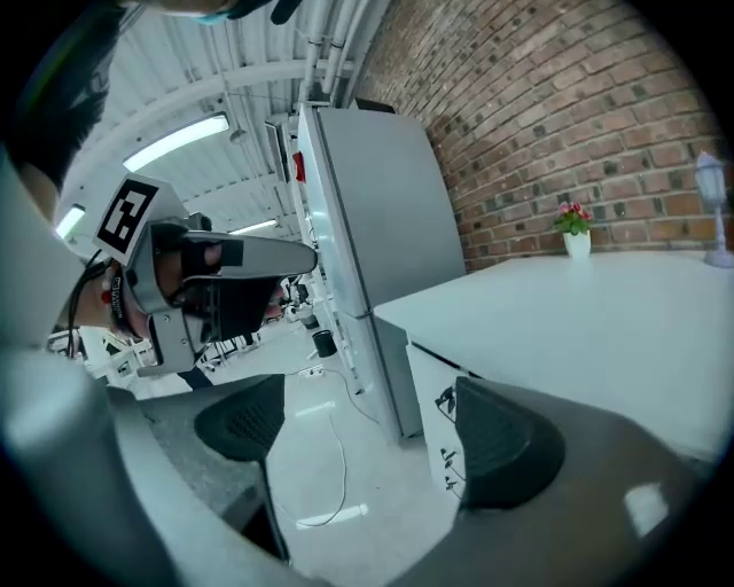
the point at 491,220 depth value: 588 millimeters.
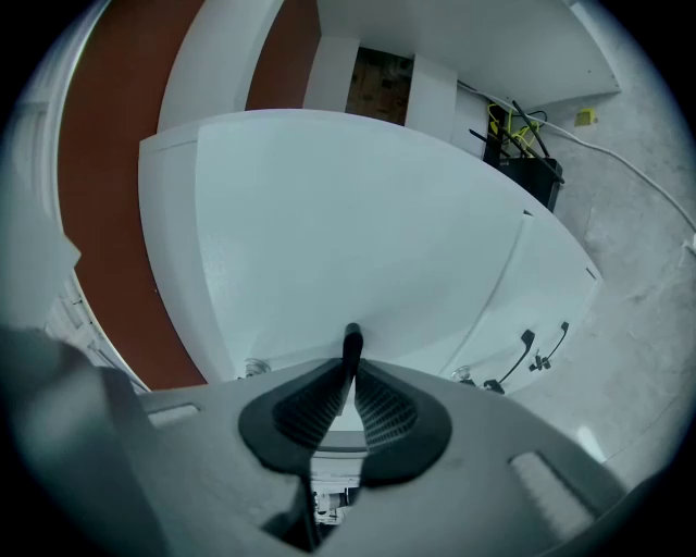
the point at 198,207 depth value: 69 millimeters.
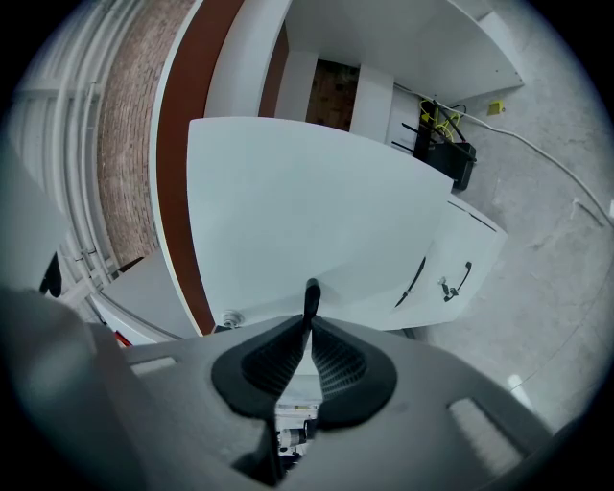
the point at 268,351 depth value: 66 millimeters.
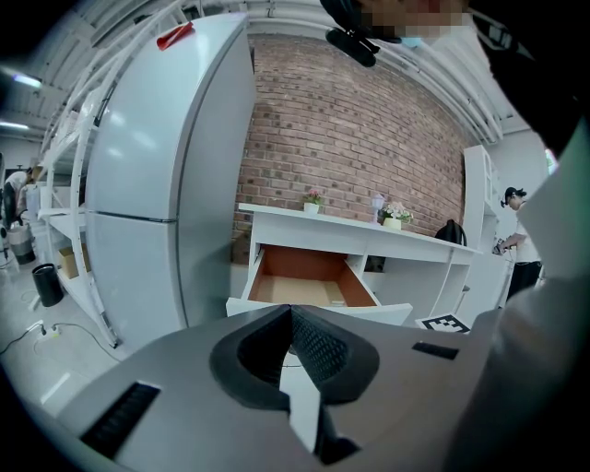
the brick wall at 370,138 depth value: 839 millimeters.
